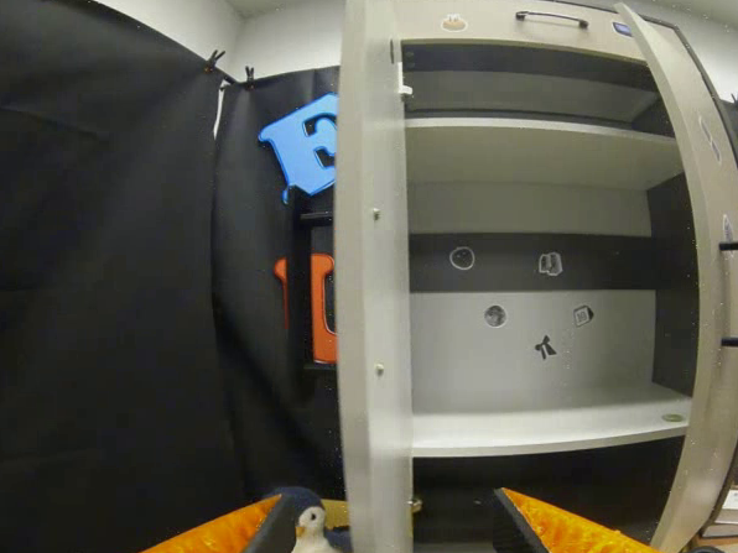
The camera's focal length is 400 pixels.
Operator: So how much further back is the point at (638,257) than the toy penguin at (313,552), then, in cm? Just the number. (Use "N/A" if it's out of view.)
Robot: 15.4
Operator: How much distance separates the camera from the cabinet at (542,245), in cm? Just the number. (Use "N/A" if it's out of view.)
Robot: 64.3
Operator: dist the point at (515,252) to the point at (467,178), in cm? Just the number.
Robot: 16.7
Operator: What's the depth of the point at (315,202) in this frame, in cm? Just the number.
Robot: 99.6
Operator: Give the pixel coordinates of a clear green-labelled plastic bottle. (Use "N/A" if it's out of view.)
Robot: N/A
